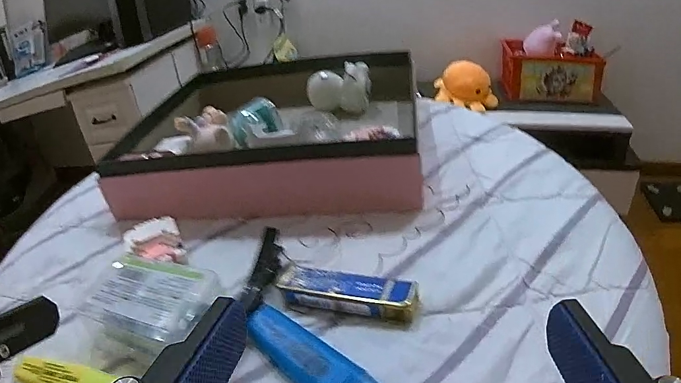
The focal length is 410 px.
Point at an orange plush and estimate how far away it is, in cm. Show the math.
Position in the image: (466, 83)
Edge pixels: (439, 77), (493, 91)
Size in the image = sqrt((493 - 439)^2 + (91 - 77)^2) = 56 px
Physical size ≈ 16.8 cm
Distance from the camera = focal length * physical size / size in the image = 410 * 16.8 / 56 = 123.0 cm
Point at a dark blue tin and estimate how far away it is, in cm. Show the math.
Position in the image: (350, 294)
Edge pixels: (344, 314), (350, 273)
Size in the image = sqrt((350 - 344)^2 + (314 - 273)^2) = 41 px
Physical size ≈ 2.3 cm
Distance from the camera = focal length * physical size / size in the image = 410 * 2.3 / 41 = 23.0 cm
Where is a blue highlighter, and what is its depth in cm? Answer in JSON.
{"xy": [326, 364], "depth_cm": 17.6}
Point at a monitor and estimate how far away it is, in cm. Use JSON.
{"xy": [78, 2], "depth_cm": 115.5}
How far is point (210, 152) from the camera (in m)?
0.27
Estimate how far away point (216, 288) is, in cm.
21.0
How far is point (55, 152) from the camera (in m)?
1.85
